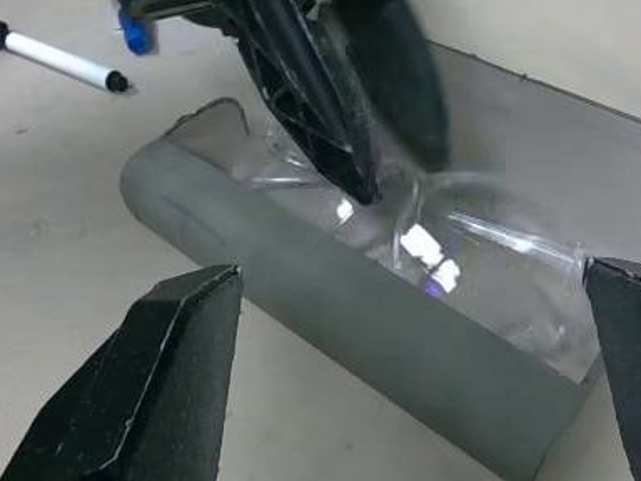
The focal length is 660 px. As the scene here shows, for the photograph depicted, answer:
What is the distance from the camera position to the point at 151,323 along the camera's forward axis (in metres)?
0.077

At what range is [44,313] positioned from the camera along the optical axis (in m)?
0.197

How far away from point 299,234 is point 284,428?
52 mm

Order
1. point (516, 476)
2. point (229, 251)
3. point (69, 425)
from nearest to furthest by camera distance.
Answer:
1. point (69, 425)
2. point (516, 476)
3. point (229, 251)

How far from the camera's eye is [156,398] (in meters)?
0.068

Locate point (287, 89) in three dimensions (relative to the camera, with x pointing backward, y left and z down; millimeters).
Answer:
(-186, 9, -43)

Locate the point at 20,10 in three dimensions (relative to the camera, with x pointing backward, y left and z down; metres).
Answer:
(-0.332, 0.152, -0.117)

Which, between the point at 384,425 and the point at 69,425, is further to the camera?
the point at 384,425

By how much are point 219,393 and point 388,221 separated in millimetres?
127

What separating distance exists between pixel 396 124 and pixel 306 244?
4.9 centimetres

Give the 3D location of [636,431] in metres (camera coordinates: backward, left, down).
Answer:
(-0.084, -0.041, 0.025)

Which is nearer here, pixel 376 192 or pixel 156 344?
pixel 156 344

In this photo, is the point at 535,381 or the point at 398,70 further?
the point at 398,70

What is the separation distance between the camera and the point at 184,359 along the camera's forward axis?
0.076 meters

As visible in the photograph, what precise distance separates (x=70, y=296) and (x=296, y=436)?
0.275 feet

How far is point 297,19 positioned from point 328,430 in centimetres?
10.7

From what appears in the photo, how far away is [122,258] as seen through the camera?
0.211 metres

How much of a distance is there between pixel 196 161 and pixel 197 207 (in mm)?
19

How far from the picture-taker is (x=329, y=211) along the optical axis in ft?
0.697

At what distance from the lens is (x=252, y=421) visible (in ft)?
0.560

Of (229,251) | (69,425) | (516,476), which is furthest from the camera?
(229,251)

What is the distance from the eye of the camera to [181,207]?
20.0 centimetres

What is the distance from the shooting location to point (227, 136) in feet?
0.757
